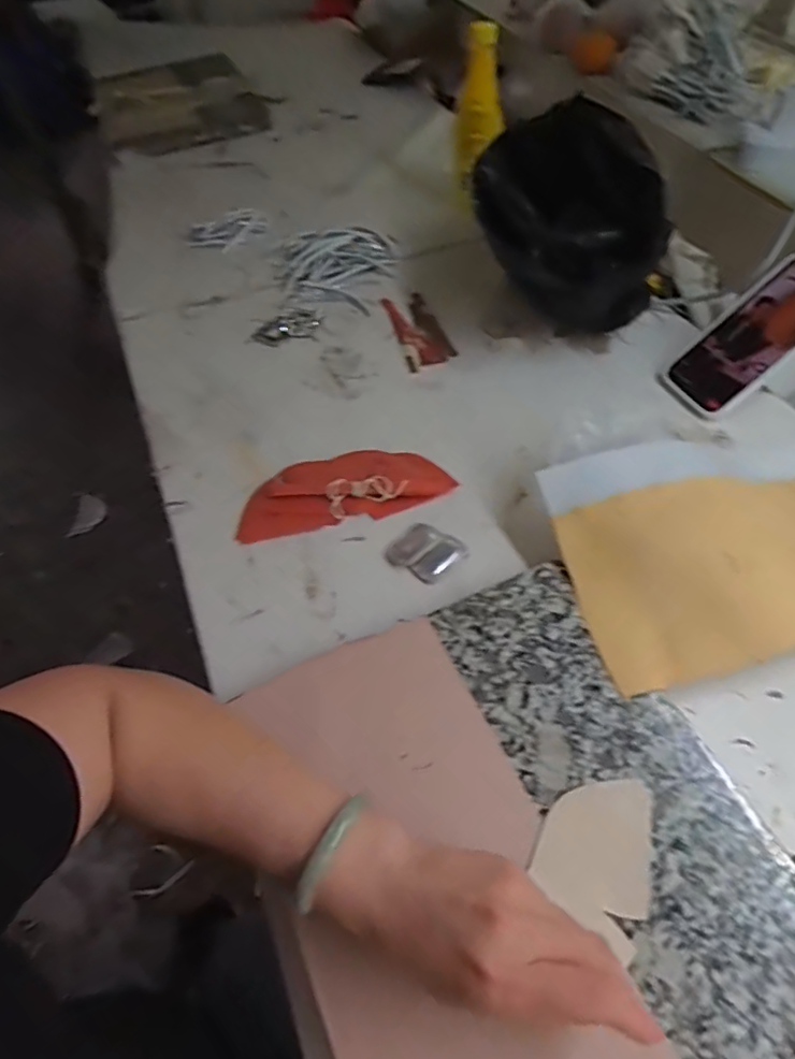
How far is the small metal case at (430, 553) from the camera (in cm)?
53.6
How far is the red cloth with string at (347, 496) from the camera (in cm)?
58.1
